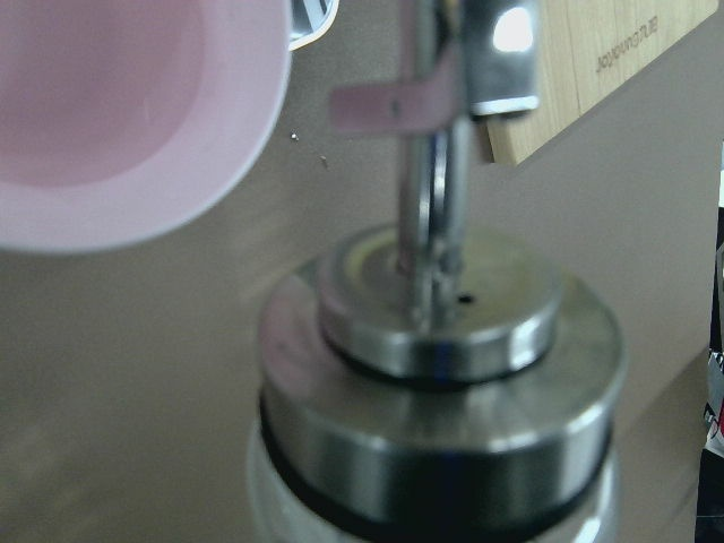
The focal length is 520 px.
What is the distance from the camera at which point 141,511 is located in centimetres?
25.3

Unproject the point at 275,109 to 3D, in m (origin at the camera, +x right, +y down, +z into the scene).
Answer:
(-0.017, -0.032, 0.103)

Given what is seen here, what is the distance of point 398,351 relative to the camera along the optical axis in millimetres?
145

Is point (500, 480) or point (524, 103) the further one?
point (500, 480)

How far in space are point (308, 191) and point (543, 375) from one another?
13.9cm

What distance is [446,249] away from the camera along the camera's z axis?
0.162m

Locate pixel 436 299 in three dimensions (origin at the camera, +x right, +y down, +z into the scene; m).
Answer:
(0.022, 0.009, 0.156)

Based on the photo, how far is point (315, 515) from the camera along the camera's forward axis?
147 mm

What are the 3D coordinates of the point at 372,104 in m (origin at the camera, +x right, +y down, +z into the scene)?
(0.002, -0.042, 0.132)

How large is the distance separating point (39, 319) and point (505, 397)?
174mm

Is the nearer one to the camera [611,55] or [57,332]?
[57,332]

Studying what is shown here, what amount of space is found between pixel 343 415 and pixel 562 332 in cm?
13.5

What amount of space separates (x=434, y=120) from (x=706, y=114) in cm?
46.3

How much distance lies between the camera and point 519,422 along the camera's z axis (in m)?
0.147

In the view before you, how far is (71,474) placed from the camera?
0.227 meters

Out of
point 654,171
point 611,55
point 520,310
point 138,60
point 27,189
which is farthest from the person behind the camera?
point 654,171

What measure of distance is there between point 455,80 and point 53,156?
3.71 inches

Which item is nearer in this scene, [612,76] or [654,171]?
[612,76]

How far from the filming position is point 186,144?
0.115 m

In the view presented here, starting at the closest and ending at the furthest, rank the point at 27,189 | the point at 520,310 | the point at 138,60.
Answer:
1. the point at 27,189
2. the point at 138,60
3. the point at 520,310

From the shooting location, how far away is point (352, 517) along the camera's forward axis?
14.0 centimetres

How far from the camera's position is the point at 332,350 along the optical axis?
15.8 cm

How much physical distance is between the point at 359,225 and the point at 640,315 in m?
0.365
